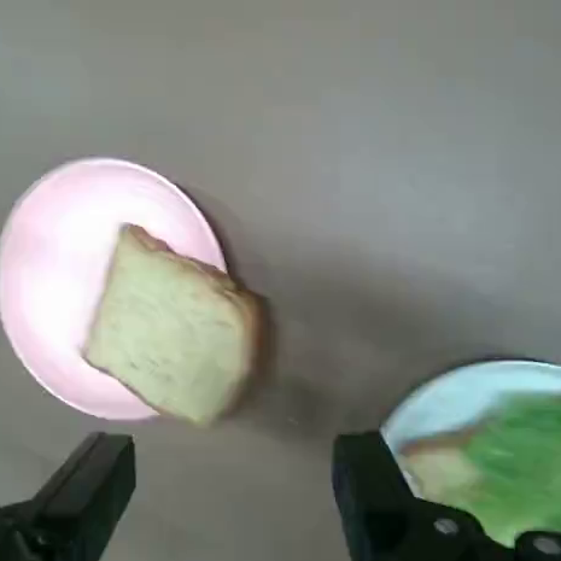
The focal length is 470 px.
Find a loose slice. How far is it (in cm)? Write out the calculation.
Pixel: (174, 340)
Endpoints: (138, 395), (208, 266)
Span in pixels = √((208 − 138)² + (395 − 266)²) = 147 px
Actual span ≈ 10.8 cm
Depth = focal length × actual span ÷ span in pixels = 470 × 10.8 ÷ 147 = 34.5 cm
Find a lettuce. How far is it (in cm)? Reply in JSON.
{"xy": [554, 465], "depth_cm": 27.5}
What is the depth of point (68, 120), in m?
0.375
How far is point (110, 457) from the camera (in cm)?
11.9
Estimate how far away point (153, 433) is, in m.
0.390
